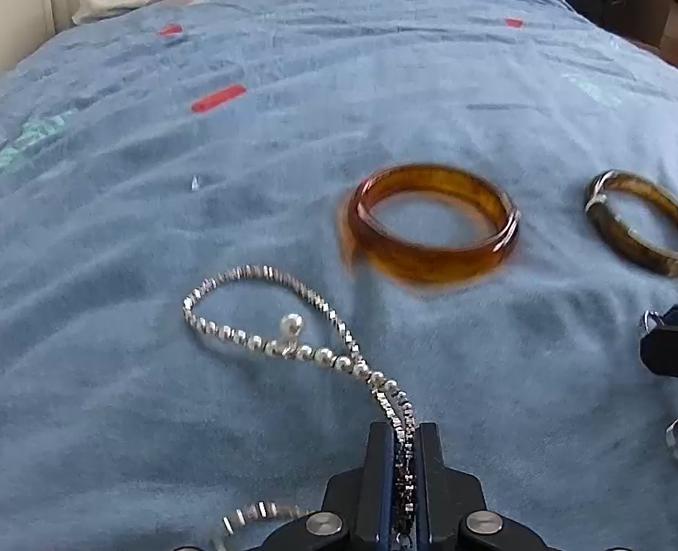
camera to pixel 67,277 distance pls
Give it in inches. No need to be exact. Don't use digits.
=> seven inches
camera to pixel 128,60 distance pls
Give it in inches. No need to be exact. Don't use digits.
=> seventeen inches
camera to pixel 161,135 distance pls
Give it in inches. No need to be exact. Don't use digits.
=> ten inches
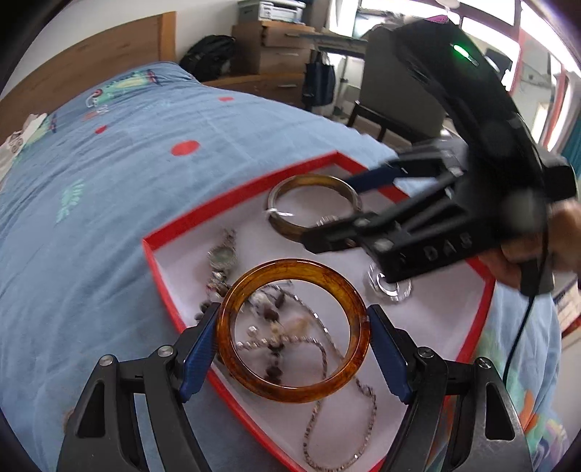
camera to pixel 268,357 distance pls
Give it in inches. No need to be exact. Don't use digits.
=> five inches
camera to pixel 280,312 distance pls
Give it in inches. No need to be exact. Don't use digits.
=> six inches
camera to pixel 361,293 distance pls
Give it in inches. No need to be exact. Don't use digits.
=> six inches
